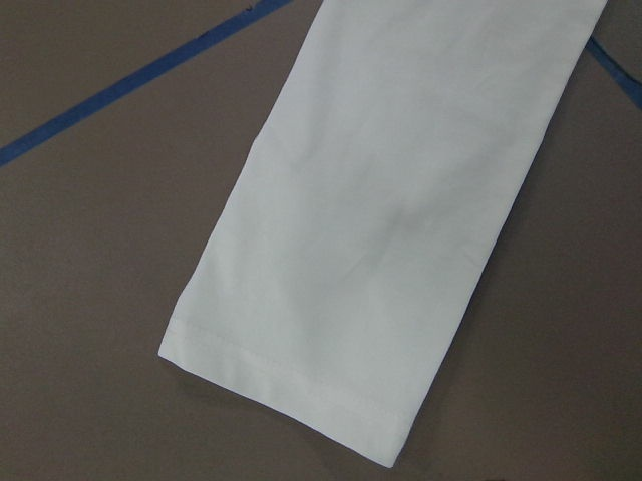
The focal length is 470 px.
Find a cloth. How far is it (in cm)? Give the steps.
Position in the image: (322, 303)
Endpoints: (264, 126), (496, 234)
Span in the image = sqrt((496 - 264)**2 + (234 - 126)**2) = 256 px
Physical span ~ 12.4 cm
Depth = focal length * physical span / span in the image = 470 * 12.4 / 256 = 22.8 cm
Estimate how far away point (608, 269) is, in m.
0.205
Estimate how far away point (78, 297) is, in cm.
22.3
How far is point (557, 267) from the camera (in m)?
0.207
